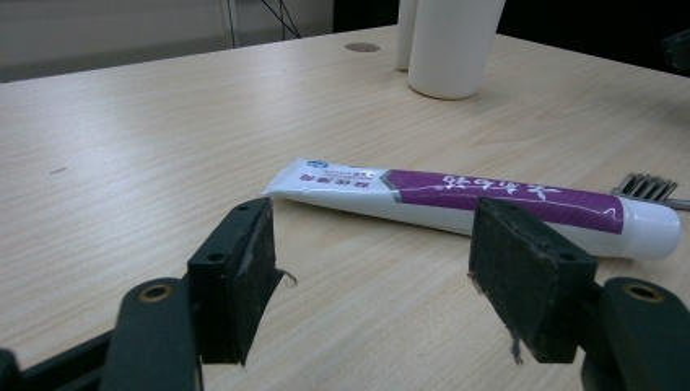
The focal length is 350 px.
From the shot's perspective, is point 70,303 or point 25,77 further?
point 25,77

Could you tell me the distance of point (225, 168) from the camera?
0.228 metres

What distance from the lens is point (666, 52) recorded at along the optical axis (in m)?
0.297

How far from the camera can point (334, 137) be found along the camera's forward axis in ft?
0.873

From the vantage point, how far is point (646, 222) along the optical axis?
156 millimetres

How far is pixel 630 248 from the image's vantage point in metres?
0.158

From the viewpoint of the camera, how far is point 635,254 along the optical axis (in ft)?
0.522

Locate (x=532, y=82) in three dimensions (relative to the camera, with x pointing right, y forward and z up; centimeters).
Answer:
(20.6, 38.6, 12.5)

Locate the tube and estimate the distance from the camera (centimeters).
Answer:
[445,193], 17.3 centimeters

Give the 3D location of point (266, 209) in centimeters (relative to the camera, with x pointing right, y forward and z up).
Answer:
(-2.1, 9.3, -0.4)

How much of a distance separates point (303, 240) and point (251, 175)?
0.222ft

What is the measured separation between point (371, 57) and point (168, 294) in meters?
0.421

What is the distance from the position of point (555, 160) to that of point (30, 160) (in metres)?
0.356

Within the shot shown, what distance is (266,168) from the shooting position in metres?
0.230

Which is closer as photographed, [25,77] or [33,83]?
[33,83]

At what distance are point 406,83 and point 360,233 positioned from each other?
0.768 feet

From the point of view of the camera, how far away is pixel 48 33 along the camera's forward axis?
1.164 m

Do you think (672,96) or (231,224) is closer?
(231,224)
